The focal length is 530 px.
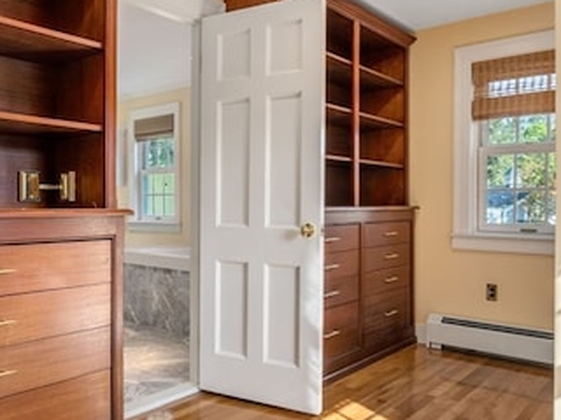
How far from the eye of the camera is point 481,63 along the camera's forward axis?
3.78 m

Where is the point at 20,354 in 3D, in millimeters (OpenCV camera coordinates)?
(-833, 461, 1704)

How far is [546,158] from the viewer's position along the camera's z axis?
11.8 ft

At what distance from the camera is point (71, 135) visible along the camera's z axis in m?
2.10

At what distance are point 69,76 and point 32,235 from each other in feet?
2.42

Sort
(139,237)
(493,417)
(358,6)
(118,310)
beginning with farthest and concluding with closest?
(139,237)
(358,6)
(493,417)
(118,310)

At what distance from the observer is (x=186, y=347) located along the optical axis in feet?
12.7

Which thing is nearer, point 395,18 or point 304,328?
point 304,328

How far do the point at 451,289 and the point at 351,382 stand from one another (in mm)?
1207

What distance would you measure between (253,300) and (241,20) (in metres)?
1.48

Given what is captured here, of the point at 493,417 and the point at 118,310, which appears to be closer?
the point at 118,310

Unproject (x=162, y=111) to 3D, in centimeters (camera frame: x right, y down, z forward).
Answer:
(-128, -108, 570)

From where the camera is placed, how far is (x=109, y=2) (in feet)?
6.39

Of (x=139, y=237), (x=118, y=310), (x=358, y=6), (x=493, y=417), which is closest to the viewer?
(x=118, y=310)

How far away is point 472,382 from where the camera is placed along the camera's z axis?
3.13 meters

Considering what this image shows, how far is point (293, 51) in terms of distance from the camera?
104 inches

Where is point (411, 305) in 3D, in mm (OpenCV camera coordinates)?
(981, 715, 4022)

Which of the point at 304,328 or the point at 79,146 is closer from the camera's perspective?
the point at 79,146

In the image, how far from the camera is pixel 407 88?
4.06 meters

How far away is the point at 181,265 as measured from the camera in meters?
4.24

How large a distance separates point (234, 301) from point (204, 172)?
727 millimetres

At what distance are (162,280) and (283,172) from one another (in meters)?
2.20

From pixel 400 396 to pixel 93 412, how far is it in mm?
1684
